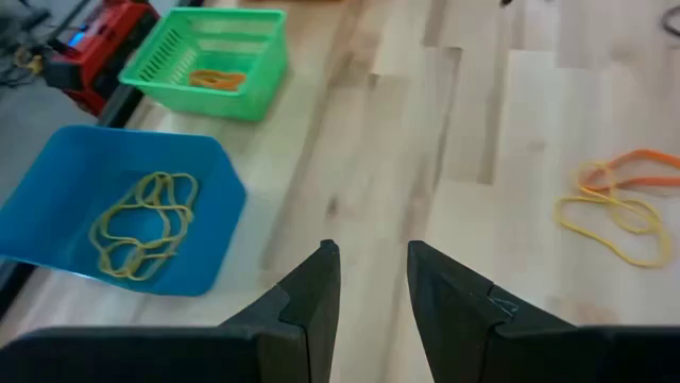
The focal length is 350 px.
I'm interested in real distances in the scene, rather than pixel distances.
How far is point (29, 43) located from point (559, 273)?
3.011m

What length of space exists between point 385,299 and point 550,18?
0.328 metres

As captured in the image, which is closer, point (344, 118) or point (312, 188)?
point (312, 188)

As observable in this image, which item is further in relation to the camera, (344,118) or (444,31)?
(444,31)

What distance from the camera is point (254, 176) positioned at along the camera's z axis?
0.333m

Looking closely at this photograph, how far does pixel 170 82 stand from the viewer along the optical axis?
395mm

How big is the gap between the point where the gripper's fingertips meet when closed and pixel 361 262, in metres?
0.169

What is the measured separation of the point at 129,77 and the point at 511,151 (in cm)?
38.0

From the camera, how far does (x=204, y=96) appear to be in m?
0.324

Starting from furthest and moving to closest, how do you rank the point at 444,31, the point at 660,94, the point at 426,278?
the point at 444,31, the point at 660,94, the point at 426,278

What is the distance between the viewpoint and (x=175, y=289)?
9.71 inches

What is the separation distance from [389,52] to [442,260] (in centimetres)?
32.9

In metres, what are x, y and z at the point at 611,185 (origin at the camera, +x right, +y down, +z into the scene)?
(0.207, -0.007, 0.262)

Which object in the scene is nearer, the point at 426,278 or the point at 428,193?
the point at 426,278

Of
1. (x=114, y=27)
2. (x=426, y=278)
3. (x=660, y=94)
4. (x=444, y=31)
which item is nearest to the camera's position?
(x=426, y=278)

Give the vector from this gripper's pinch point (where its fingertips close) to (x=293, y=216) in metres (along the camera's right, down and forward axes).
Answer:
(-0.054, 0.000, 0.195)

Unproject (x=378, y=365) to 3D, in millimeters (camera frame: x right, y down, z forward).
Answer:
(25, 119, 240)

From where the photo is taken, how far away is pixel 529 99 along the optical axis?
310 mm

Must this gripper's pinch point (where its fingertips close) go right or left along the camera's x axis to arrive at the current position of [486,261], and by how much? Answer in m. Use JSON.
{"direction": "right", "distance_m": 0.097}

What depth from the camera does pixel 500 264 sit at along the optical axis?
9.97 inches

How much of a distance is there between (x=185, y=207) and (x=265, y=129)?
0.361 ft

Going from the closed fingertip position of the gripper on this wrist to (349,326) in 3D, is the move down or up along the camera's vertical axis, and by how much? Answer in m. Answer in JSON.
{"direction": "down", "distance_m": 0.078}

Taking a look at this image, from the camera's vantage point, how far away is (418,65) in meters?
0.354

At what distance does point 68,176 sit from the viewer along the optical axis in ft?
1.076

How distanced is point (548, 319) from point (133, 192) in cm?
38.0

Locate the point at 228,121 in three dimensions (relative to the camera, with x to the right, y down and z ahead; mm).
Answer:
(-123, -79, 371)

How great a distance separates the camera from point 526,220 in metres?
0.263
